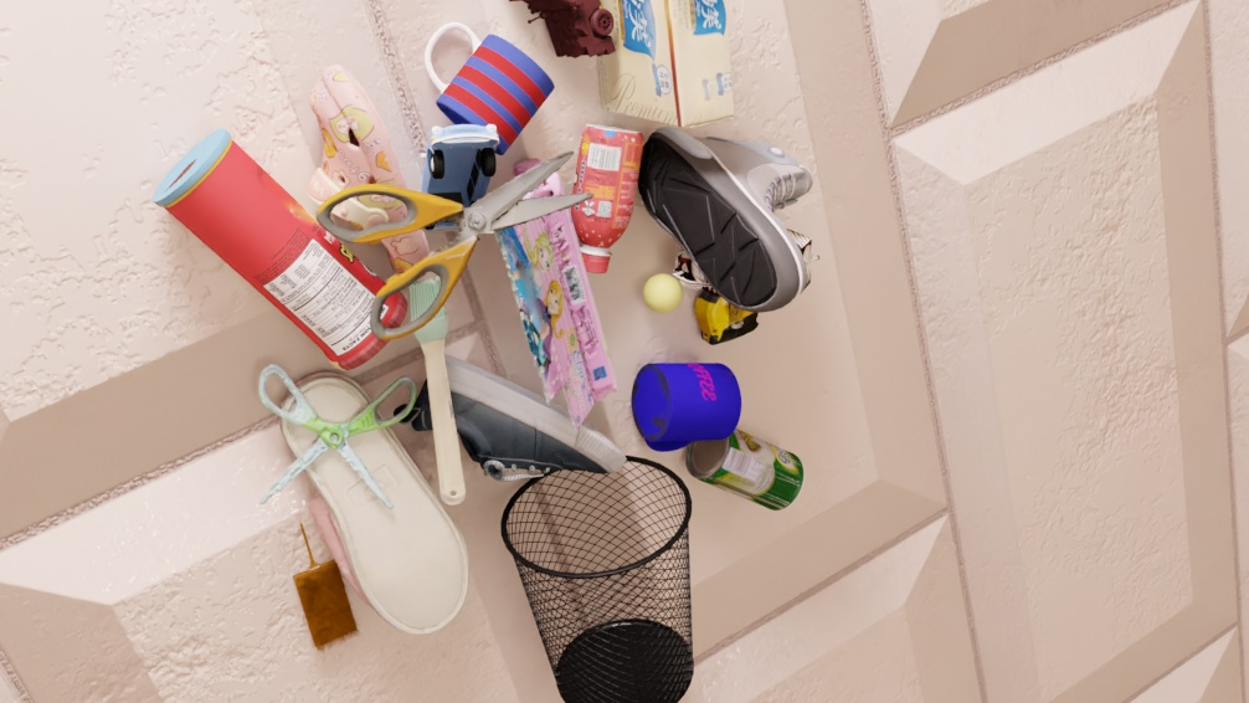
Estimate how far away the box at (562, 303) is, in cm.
103.8
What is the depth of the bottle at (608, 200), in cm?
107.9
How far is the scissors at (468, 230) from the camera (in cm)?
92.7
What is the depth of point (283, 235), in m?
0.91
